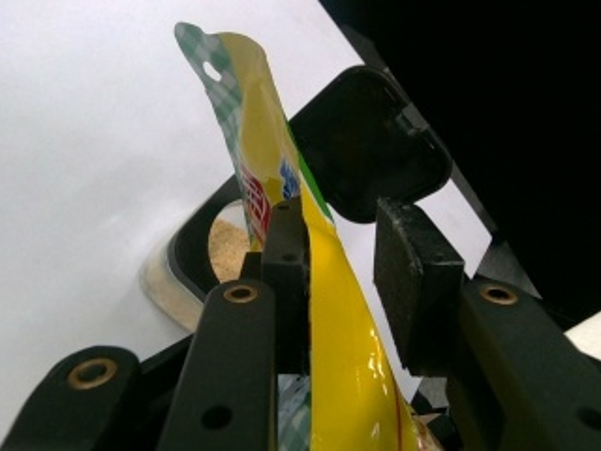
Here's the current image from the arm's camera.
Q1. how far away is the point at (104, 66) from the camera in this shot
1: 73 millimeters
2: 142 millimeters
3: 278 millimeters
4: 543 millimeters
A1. 3

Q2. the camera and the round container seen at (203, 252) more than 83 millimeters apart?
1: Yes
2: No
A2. 1

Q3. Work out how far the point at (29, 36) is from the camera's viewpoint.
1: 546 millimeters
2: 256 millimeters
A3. 2

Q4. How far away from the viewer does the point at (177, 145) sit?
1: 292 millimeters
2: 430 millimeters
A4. 1

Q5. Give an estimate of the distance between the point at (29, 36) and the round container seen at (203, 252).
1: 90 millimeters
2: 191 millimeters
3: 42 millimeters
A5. 2

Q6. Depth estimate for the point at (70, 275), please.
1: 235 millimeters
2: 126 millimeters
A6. 1

